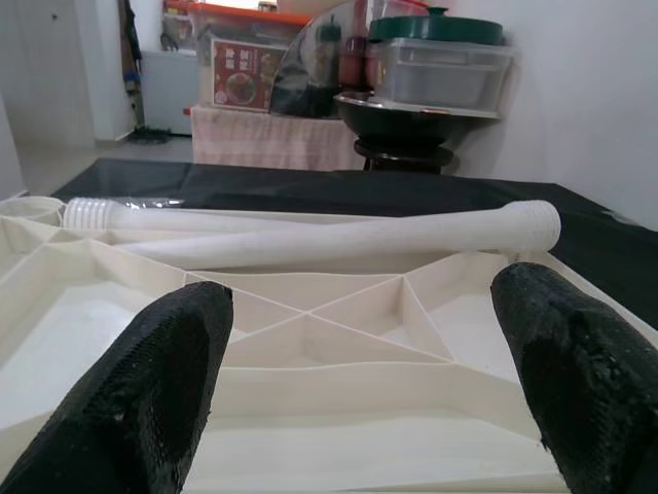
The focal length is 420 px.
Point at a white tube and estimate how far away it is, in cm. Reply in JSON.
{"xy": [521, 226], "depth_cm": 36.5}
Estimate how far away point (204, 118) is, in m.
1.21
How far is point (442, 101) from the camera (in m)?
0.95
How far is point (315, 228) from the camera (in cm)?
35.7
